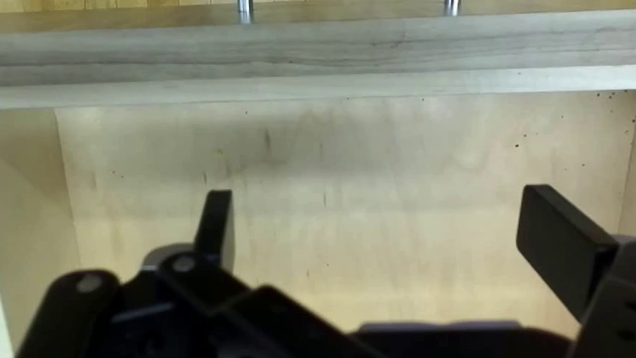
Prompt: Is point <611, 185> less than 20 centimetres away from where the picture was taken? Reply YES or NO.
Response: NO

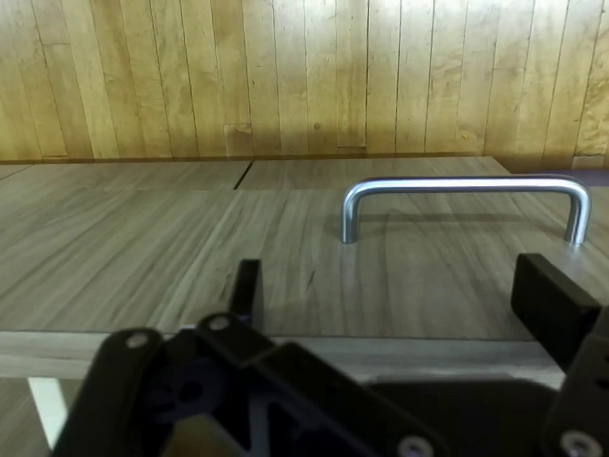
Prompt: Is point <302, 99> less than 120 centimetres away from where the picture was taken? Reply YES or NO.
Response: YES

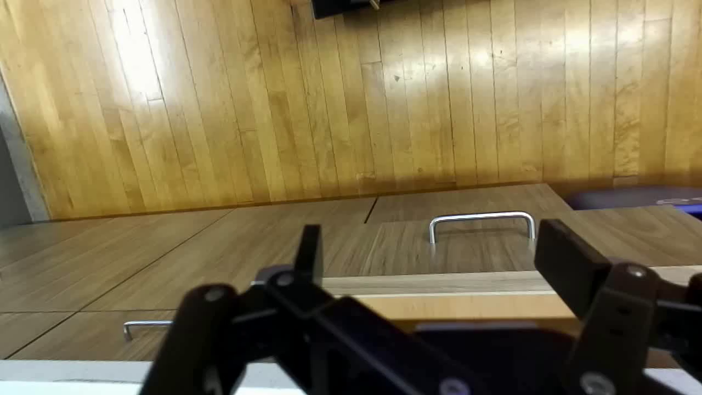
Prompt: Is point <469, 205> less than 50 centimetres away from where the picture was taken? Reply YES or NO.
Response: NO

